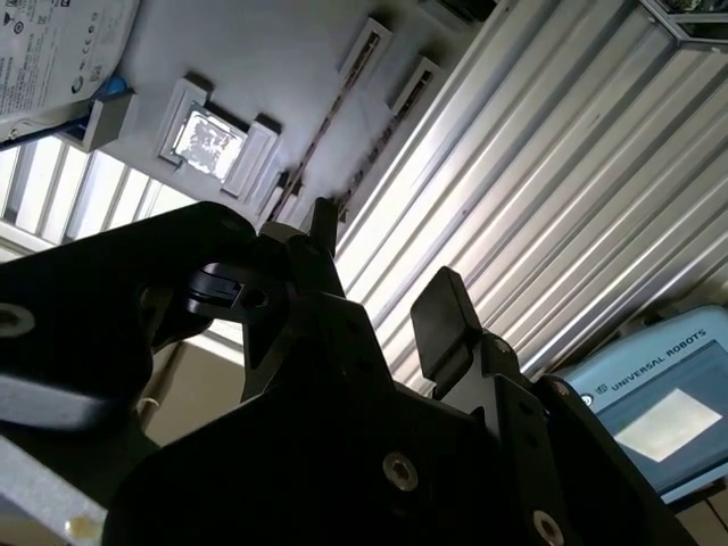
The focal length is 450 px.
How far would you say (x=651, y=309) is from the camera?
37.3 centimetres

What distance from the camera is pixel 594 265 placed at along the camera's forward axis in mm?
351

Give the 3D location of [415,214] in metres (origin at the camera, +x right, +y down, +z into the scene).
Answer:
(0.038, -0.042, 0.326)

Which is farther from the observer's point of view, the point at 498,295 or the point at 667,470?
the point at 667,470

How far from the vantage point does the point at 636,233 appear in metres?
0.34

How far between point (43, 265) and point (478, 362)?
9.4 centimetres

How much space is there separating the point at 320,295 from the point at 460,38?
230 millimetres

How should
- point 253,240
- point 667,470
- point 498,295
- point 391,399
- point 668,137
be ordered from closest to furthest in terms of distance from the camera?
point 391,399 → point 253,240 → point 668,137 → point 498,295 → point 667,470

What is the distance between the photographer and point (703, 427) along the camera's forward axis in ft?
1.30

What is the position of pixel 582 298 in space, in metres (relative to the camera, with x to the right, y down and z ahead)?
(0.180, 0.022, 0.365)

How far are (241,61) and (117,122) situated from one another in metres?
0.09

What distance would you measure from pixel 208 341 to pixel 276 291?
1.001 feet

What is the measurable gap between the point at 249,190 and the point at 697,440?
1.468ft

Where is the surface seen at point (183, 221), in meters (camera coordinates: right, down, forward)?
(-0.040, -0.011, 0.100)

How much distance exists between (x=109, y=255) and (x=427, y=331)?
3.74 inches

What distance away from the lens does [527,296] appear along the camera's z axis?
1.191 ft

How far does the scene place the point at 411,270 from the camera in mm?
349

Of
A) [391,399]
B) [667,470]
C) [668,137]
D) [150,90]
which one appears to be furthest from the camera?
[667,470]

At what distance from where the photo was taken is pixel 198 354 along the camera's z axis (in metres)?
0.40

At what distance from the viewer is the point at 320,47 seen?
26.3 cm

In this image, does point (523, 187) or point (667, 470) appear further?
point (667, 470)

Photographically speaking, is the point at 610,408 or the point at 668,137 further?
the point at 610,408

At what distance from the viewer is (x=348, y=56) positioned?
256 millimetres
